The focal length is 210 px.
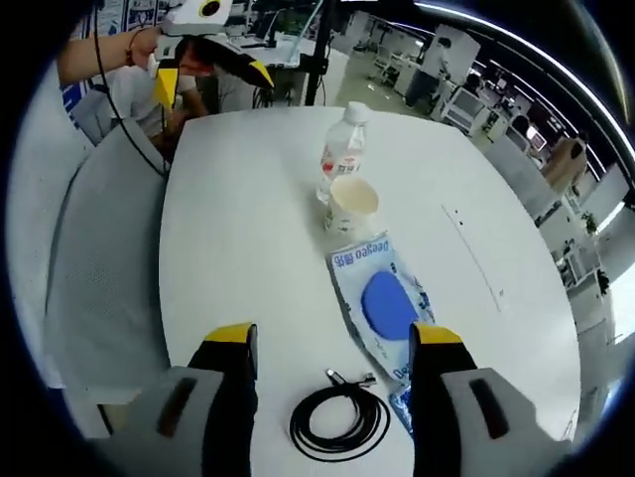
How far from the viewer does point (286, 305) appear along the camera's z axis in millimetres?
257

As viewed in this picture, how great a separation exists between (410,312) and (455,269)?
153mm

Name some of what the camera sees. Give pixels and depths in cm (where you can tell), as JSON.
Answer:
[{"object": "grey chair", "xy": [99, 268]}, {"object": "wipes pack", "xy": [382, 298], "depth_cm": 27.6}, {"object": "cable", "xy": [339, 422]}]

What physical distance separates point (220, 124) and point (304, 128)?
227 millimetres

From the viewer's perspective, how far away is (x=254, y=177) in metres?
0.37

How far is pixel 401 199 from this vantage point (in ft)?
1.36

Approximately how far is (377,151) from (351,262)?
0.33 metres

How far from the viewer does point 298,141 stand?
45.2 cm

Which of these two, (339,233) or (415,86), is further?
(415,86)

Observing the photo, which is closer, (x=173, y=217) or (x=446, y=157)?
(x=173, y=217)

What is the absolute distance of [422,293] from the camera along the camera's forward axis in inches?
11.79

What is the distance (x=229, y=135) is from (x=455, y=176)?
2.108ft

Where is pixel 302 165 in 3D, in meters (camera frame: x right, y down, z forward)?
(-0.054, -0.135, 0.408)

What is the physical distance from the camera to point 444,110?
2166 millimetres

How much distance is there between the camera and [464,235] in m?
0.40

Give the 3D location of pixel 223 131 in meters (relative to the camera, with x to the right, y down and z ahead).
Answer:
(-0.262, -0.249, 0.430)

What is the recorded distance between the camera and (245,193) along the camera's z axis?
342 millimetres
